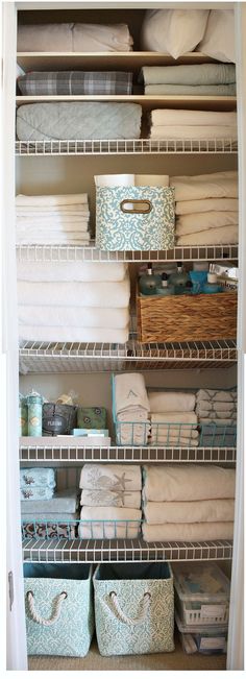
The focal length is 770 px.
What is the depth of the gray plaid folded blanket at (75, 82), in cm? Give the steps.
Edges: (17, 84), (133, 84)
Physical span ≈ 37.2 cm
Span in the image = 133 - 17 = 116 px
Depth = focal length * physical span / span in the image = 770 * 37.2 / 116 = 246.9 cm
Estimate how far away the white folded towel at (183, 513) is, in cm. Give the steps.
Edges: (143, 512), (234, 510)
Physical span ≈ 30.2 cm
Span in the image = sqrt((234 - 143)^2 + (512 - 510)^2) = 91 px
Depth = focal length * physical span / span in the image = 770 * 30.2 / 91 = 255.5 cm
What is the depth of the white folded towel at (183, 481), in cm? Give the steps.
Edges: (143, 483), (234, 483)
Physical span ≈ 30.7 cm
Span in the image = 234 - 143 = 91 px
Depth = focal length * physical span / span in the image = 770 * 30.7 / 91 = 259.8 cm
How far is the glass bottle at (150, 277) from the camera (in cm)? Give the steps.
Edges: (149, 262), (149, 295)
Physical span ≈ 11.1 cm
Span in the image = 295 - 262 = 33 px
Depth = focal length * physical span / span in the image = 770 * 11.1 / 33 = 259.0 cm
